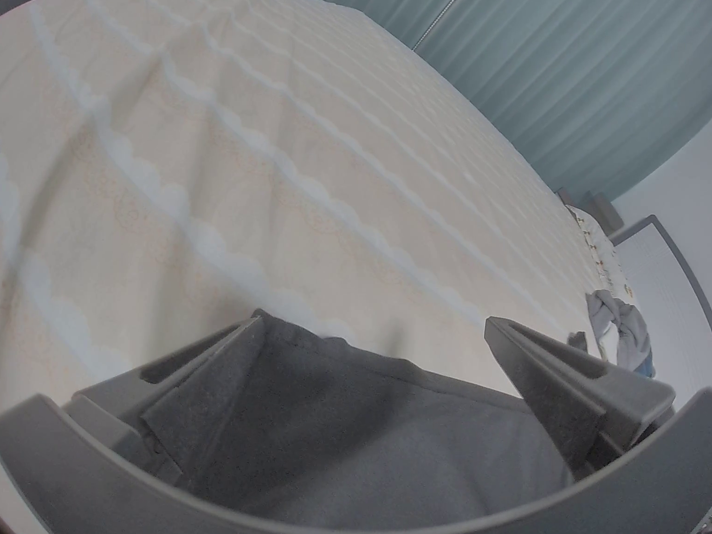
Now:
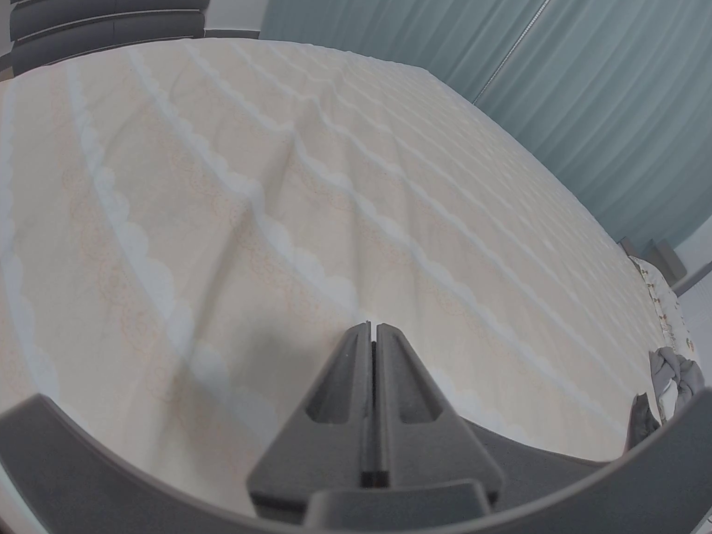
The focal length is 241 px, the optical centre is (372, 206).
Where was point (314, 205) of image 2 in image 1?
[167, 118]
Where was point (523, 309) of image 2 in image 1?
[427, 234]
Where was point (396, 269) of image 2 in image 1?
[251, 179]
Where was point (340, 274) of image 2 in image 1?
[177, 183]
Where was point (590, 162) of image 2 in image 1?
[528, 113]
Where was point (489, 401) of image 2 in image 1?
[369, 335]
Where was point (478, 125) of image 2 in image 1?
[408, 64]
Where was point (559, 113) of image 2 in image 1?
[500, 63]
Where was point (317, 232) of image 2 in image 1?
[162, 143]
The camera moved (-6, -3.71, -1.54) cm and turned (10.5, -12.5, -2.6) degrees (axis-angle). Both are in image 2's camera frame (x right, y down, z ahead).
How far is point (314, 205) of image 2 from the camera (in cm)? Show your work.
Same point in image 1: (167, 118)
Lens distortion: too large to triangulate
Depth ≈ 17.5 cm
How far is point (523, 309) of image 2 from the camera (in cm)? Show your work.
Same point in image 1: (427, 234)
Lens distortion: too large to triangulate
Depth ≈ 20.5 cm
